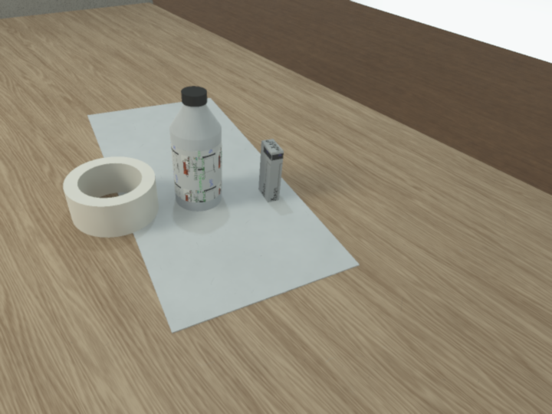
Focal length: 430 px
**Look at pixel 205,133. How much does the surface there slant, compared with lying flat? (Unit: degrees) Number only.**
59

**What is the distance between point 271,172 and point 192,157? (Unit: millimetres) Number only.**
107

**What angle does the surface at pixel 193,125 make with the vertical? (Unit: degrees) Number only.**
32

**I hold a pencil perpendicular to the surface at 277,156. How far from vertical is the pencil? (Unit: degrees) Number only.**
89

